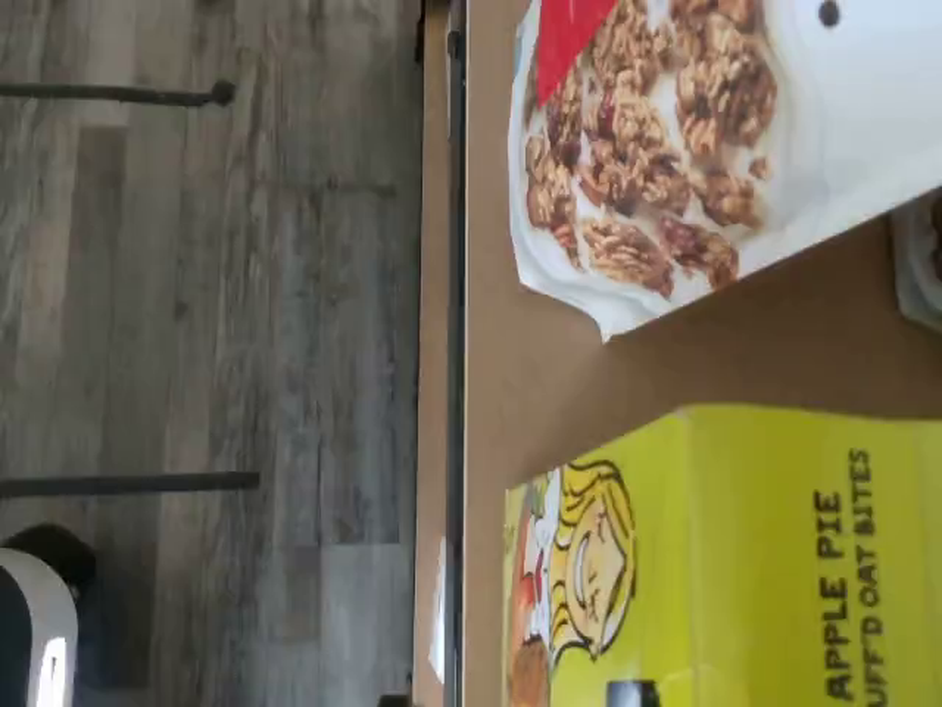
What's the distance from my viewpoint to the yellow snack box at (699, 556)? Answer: Approx. 5.0 inches.
